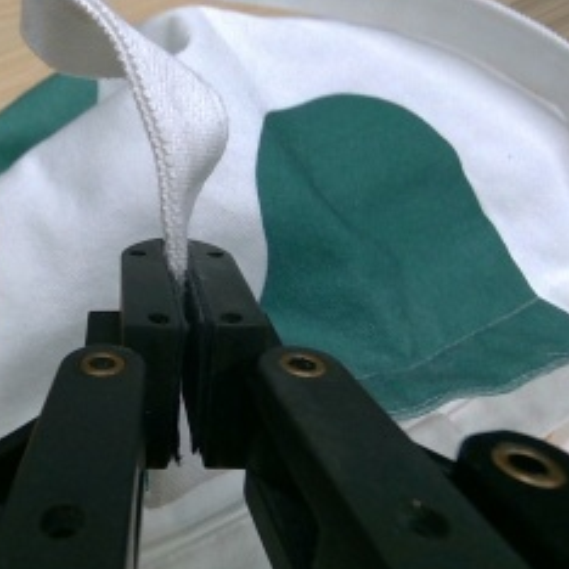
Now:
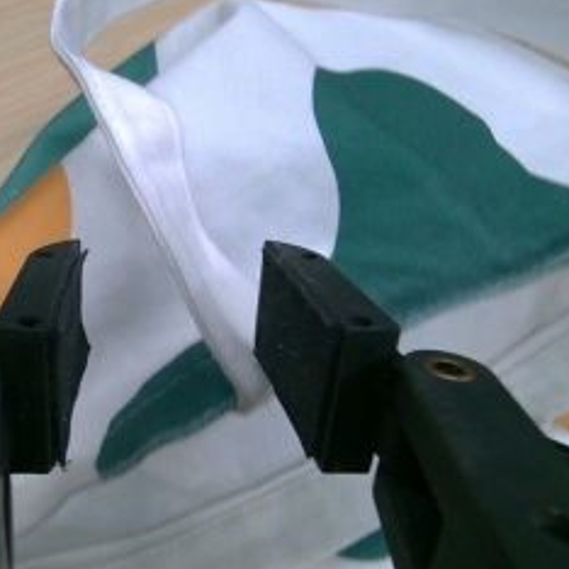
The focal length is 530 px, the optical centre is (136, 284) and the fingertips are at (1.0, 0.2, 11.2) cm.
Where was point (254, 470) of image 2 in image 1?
[186, 515]
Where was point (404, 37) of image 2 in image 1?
[370, 52]
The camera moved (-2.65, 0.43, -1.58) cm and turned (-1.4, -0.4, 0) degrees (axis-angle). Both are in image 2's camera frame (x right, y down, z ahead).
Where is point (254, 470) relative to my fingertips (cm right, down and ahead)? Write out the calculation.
Same point in image 1: (186, 515)
Lens distortion: small
With the camera's turn undone = (186, 515) rotated by (1.4, 0.4, 0) degrees = (189, 500)
Shift in x = 189 - 254 = -65 px
Pixels from centre = 189 - 136 = 53 px
Depth = (focal length · move right - pixels from centre · move ahead) / shift = (530 · (-2.65) - 53 · (-1.58)) / (-65) = (-1404.5 - (-83.74)) / (-65) = -1320.76 / (-65) = 20.3 cm
Right of the camera = (x - centre x) · depth / focal length = (254 - 136) · 20.3 / 530 = 4.5 cm
Down from the camera = (y - centre y) · depth / focal length = (470 - 284) · 20.3 / 530 = 7.1 cm
From the fingertips = (right, down, depth) - fingertips = (4.5, 7.1, 20.3) - (1.0, 0.2, 11.2) = (3.5, 6.9, 9.1) cm
Between the fingers? no
